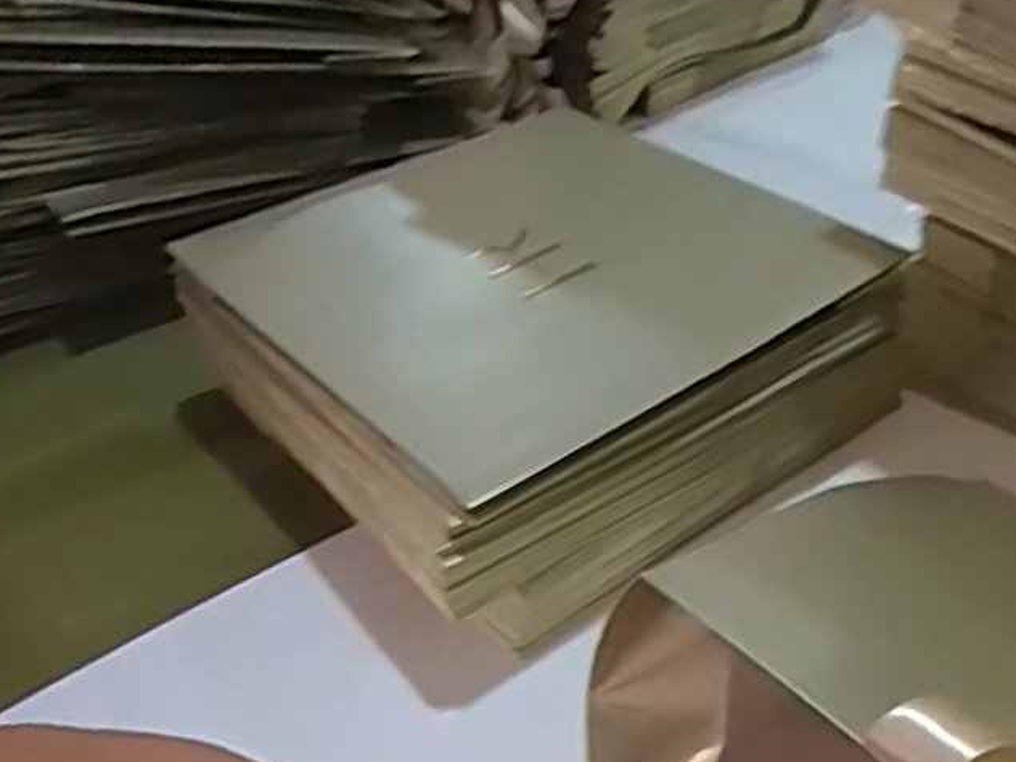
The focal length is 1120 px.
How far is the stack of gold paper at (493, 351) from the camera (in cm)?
64.0
